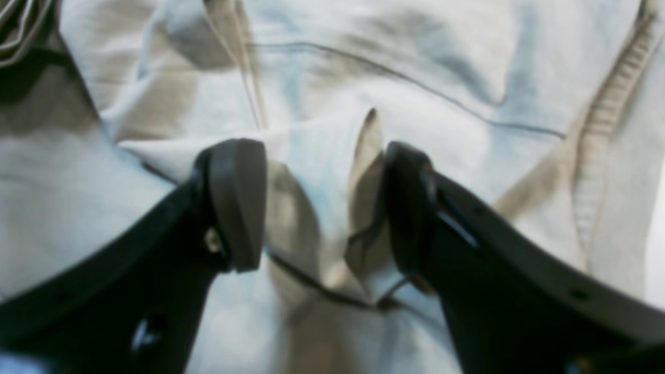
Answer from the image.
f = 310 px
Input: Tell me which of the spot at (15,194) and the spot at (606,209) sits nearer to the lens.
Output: The spot at (606,209).
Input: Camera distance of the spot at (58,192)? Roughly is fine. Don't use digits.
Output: One hundred thirty millimetres.
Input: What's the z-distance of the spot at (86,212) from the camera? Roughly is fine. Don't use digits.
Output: One hundred twenty-eight millimetres.
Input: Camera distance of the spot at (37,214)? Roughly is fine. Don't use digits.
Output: One hundred twenty-nine millimetres.
